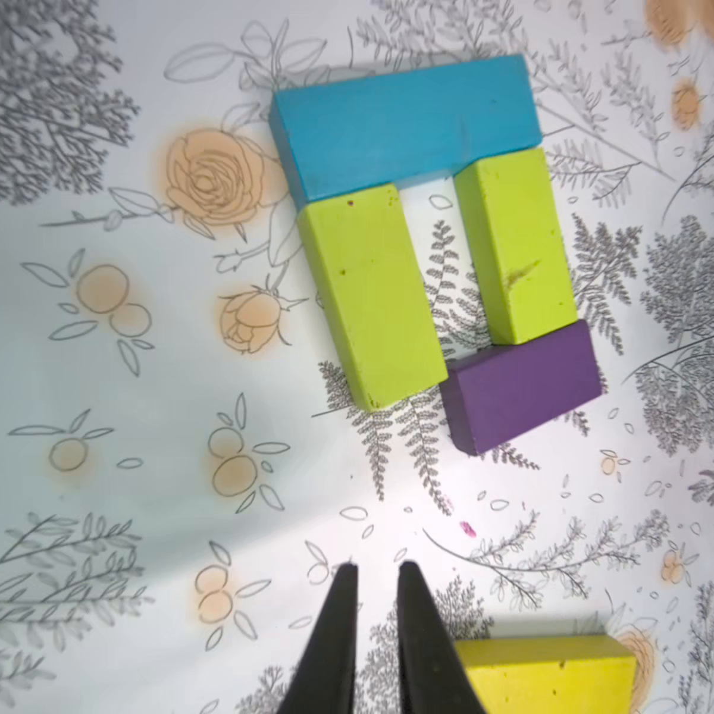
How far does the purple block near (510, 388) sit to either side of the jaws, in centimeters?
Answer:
right 4.8 centimeters
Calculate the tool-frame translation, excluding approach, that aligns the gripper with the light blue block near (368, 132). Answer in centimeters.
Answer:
left 0.1 centimeters, up 8.9 centimeters
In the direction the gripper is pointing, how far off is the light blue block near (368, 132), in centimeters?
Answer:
7.2 centimeters
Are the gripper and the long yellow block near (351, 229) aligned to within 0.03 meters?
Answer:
no
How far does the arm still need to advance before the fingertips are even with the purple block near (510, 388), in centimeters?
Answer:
5.7 centimeters
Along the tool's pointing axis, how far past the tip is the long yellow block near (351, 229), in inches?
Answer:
2.3 inches
